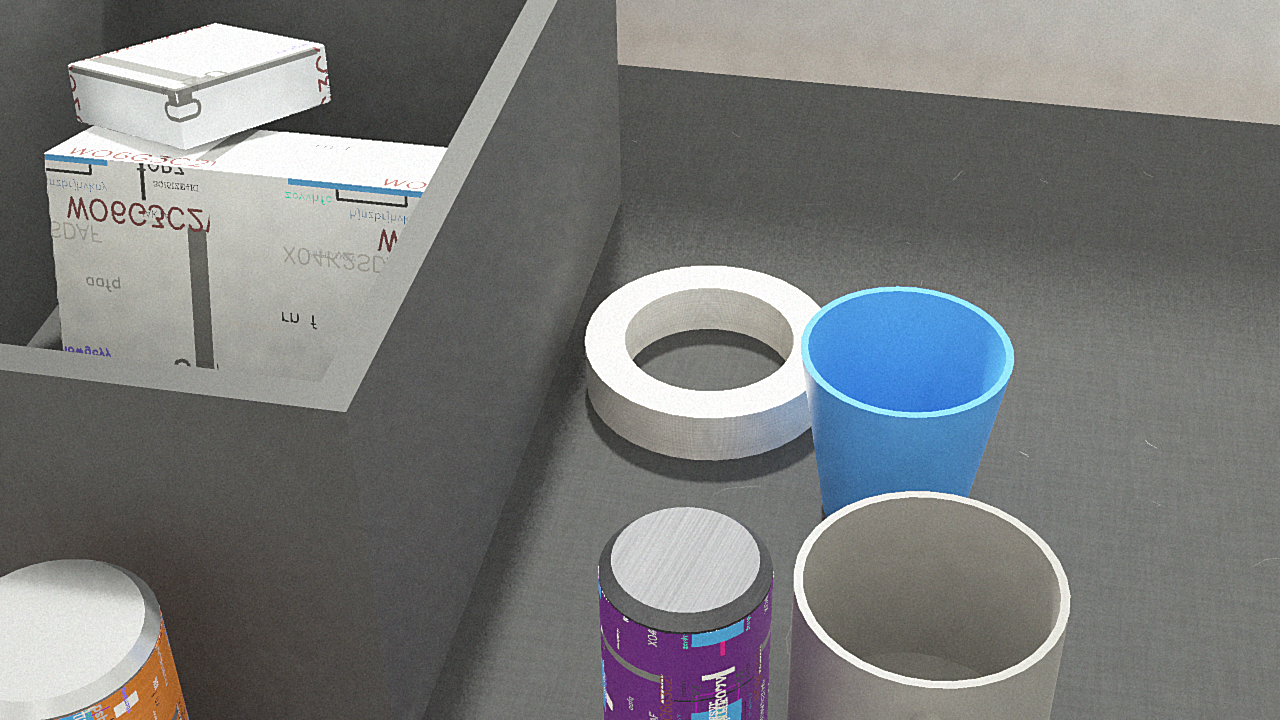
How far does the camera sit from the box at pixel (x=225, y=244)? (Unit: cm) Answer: 77.6 cm
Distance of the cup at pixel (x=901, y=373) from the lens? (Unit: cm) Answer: 75.6 cm
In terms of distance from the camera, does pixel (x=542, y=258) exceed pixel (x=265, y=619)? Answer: yes
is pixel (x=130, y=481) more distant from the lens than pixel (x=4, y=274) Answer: no
